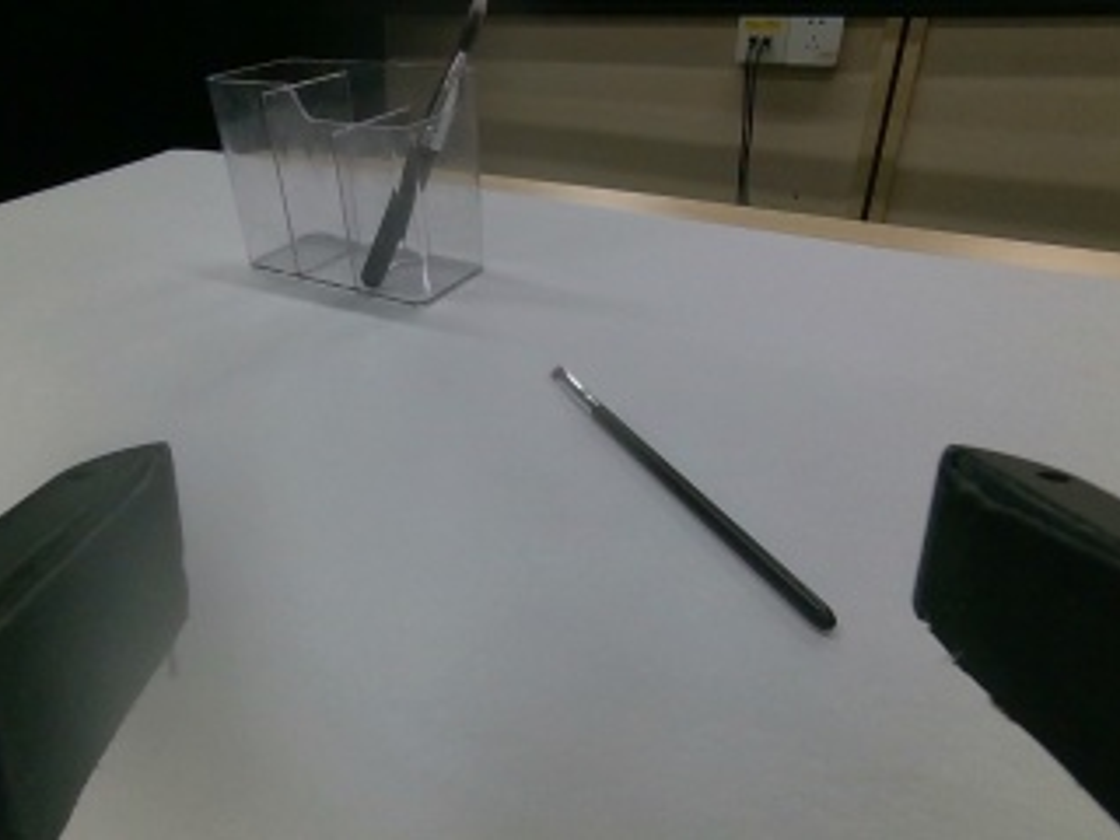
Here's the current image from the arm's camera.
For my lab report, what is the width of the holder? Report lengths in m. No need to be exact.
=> 0.13
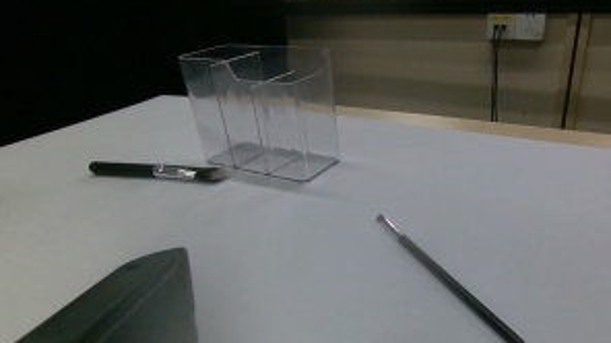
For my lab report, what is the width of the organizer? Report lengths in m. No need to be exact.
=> 0.13
